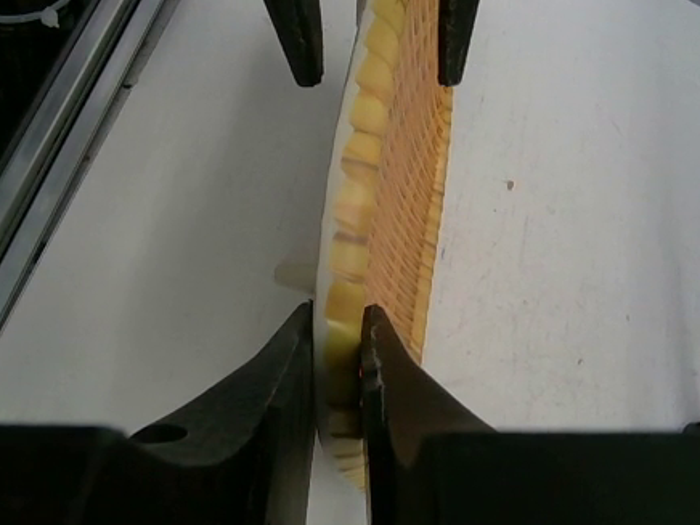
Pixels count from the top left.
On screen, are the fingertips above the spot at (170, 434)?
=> Yes.
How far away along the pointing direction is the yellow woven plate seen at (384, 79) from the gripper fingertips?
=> Looks like 1 inch.
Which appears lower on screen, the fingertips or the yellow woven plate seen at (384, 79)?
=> In the 2D image, the fingertips appear lower than the yellow woven plate seen at (384, 79).
